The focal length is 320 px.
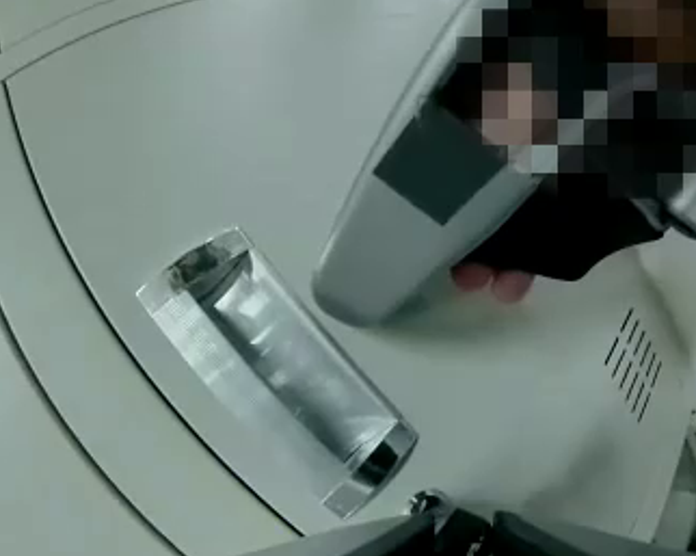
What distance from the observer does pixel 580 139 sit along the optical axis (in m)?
0.060

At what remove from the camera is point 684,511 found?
0.200 metres

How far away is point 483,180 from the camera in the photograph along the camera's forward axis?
7.1cm

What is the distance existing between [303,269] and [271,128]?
6.8 centimetres

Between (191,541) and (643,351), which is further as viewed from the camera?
(643,351)

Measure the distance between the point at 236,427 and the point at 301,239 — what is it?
0.237ft

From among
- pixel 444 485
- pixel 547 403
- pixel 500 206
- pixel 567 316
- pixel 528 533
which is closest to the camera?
pixel 528 533

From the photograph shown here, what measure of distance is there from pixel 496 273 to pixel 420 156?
0.063 metres

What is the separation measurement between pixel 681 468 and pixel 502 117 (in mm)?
432

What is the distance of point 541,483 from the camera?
11.8 cm

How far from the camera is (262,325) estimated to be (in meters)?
0.119

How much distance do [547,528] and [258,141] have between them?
0.170 metres

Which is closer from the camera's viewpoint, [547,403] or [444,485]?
[444,485]

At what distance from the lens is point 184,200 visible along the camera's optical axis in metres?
0.131

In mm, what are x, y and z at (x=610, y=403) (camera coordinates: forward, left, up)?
(146, -158, -73)

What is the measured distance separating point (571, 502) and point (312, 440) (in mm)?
142

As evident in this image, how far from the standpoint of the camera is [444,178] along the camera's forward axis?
75mm

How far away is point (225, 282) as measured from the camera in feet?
0.401

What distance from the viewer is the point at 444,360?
130 mm

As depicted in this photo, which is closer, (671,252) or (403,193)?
(403,193)

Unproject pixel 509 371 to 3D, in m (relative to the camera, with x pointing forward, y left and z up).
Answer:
(0.136, -0.074, -0.042)

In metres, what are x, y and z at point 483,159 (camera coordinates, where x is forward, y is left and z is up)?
(0.068, -0.028, 0.027)

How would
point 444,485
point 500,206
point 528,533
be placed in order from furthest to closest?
1. point 444,485
2. point 500,206
3. point 528,533
